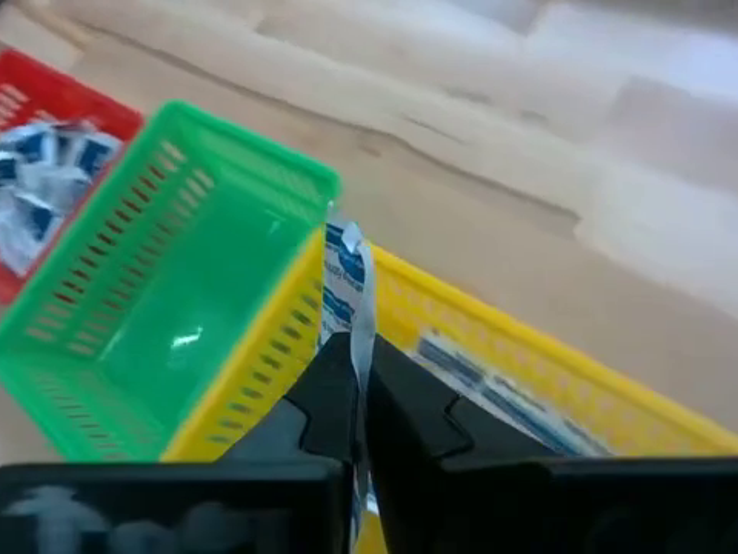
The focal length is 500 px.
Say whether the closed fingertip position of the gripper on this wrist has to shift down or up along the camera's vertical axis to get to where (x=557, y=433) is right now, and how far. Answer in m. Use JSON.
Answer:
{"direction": "down", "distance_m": 0.035}

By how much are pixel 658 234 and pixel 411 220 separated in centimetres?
10.3

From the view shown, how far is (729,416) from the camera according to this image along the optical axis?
0.621 ft

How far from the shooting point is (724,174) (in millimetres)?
218

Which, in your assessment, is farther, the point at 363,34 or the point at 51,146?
the point at 363,34

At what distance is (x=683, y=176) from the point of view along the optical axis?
22.2cm

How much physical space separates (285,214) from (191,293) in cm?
6.6

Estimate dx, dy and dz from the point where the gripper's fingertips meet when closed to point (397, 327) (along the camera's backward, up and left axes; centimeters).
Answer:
(-10.0, -0.3, -1.2)

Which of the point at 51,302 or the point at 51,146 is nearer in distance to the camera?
the point at 51,302

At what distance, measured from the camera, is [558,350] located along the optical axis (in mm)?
155

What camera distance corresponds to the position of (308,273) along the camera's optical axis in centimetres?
18.9

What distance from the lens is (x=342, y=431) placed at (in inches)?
2.54

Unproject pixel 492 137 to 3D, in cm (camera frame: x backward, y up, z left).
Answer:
(-25.0, 6.8, -6.0)

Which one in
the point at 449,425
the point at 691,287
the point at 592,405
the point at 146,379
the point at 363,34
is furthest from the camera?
the point at 363,34

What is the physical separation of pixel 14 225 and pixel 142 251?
0.069 meters

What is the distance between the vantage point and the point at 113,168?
22.8cm

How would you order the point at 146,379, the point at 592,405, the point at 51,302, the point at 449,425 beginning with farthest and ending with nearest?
the point at 146,379 > the point at 51,302 > the point at 592,405 > the point at 449,425

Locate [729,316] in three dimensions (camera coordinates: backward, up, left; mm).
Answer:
(-200, -15, -134)

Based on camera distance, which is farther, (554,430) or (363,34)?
(363,34)

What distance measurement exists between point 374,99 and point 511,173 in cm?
8.8

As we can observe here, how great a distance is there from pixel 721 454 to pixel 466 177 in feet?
0.487

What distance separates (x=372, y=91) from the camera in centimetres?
27.9

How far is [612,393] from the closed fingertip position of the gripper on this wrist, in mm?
84

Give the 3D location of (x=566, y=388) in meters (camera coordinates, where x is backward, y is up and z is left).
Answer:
(-0.169, -0.036, -0.063)

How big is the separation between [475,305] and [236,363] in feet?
0.283

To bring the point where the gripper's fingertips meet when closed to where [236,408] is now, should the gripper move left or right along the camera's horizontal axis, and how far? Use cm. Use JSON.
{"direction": "left", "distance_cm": 5.1}

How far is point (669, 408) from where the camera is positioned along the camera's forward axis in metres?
0.143
